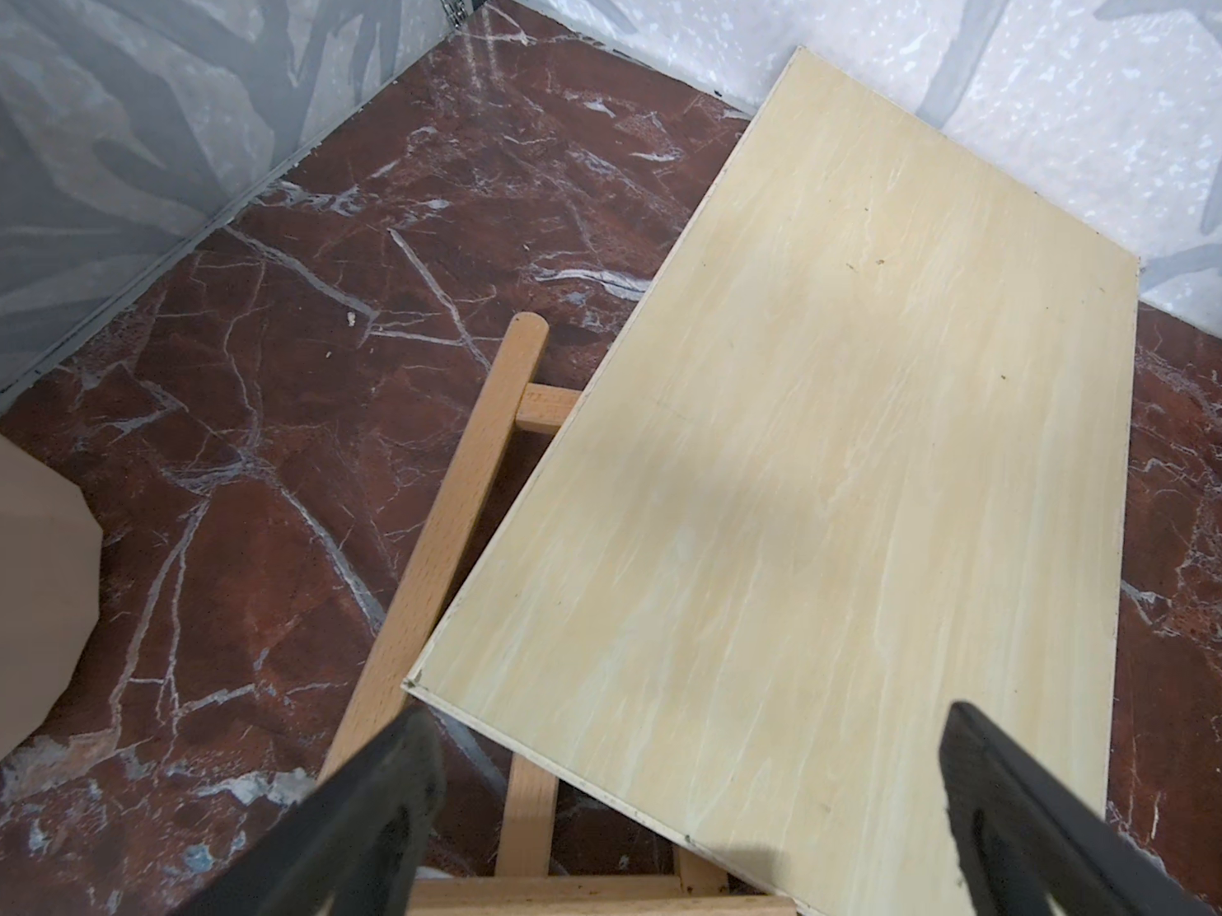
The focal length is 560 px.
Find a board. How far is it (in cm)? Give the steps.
Pixel: (803, 543)
Opposite edges: (601, 366), (1112, 683)
Apparent size = √((1112 - 601)² + (683 - 366)²) = 601 px
Real size ≈ 29.7 cm
Depth = focal length · real size / apparent size = 560 · 29.7 / 601 = 27.7 cm
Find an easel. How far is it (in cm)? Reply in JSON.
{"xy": [512, 406], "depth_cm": 26.1}
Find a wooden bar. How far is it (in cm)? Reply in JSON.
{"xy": [375, 704], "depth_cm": 20.7}
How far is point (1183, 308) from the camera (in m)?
0.421
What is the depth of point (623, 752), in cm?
21.3
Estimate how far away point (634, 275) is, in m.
0.350
